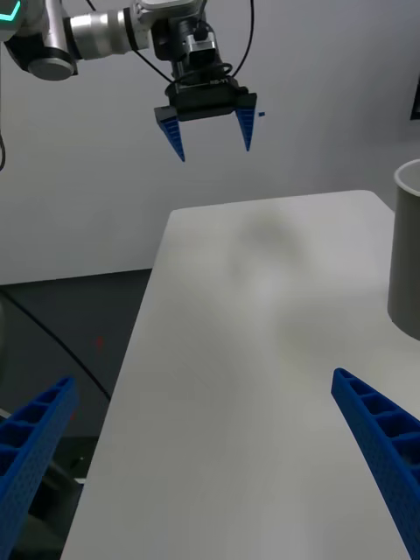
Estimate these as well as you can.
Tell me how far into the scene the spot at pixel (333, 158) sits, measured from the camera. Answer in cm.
183.1 cm.
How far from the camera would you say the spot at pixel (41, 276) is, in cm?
228.4 cm.
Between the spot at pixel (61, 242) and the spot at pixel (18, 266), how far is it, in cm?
36.9 cm.
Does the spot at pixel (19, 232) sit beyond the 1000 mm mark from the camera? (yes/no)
Yes.
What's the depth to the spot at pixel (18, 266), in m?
2.231 m.
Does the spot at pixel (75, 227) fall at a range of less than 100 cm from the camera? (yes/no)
No.
